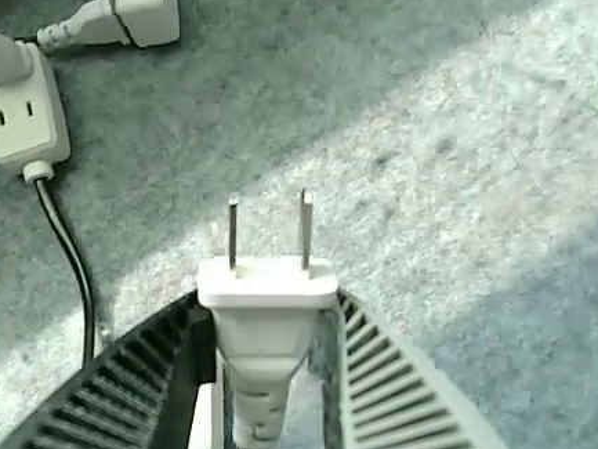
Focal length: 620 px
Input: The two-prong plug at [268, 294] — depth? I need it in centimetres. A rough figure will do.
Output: The two-prong plug at [268, 294] sits about 12 cm away.
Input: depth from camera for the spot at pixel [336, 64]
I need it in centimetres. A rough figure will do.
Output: Maybe 28 cm.
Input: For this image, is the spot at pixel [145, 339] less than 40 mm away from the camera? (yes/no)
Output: no
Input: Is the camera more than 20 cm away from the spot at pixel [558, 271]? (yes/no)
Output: yes
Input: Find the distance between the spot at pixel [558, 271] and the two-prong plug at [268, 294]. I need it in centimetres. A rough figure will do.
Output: Around 17 cm, point to point.
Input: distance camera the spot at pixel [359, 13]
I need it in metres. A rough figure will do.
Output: The camera is 0.28 m from the spot at pixel [359, 13].
